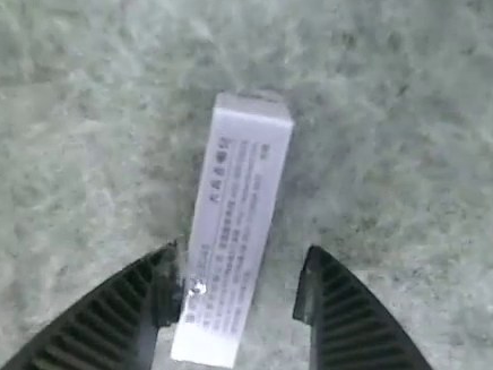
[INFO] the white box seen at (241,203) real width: 0.7 in
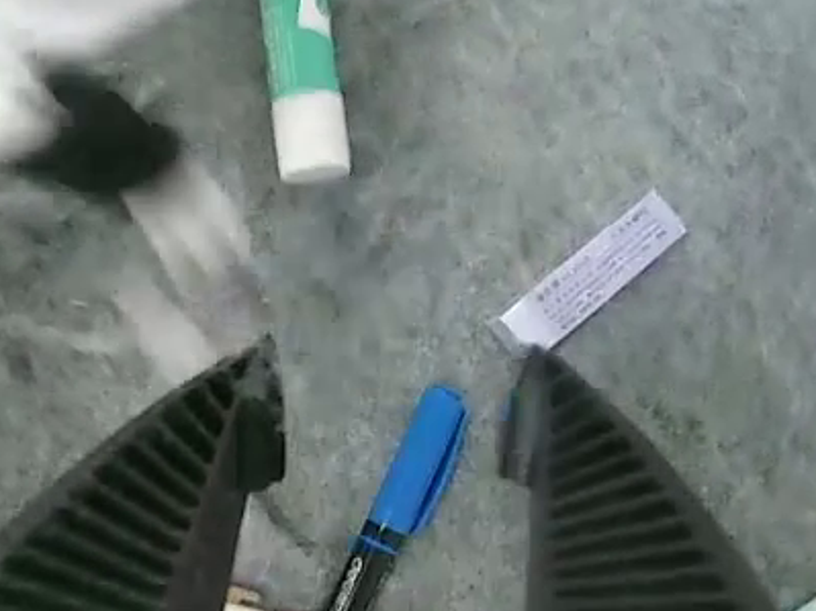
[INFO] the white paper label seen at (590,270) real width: 0.6 in
